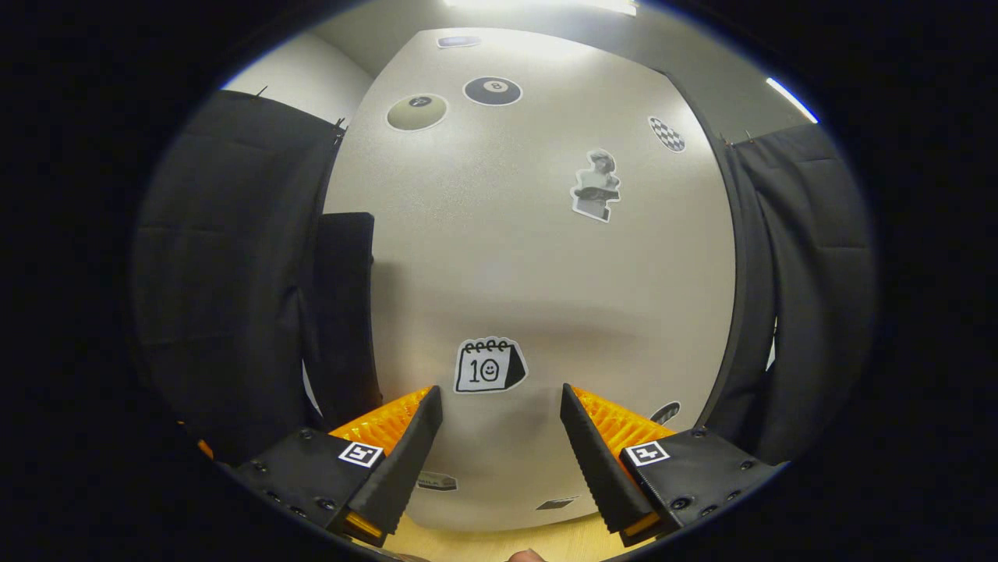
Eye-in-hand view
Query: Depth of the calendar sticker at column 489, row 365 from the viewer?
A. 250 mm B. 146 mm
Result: B. 146 mm
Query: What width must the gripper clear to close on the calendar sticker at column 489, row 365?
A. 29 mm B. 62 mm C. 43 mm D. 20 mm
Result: C. 43 mm
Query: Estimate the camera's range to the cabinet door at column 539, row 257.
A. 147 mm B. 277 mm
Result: A. 147 mm
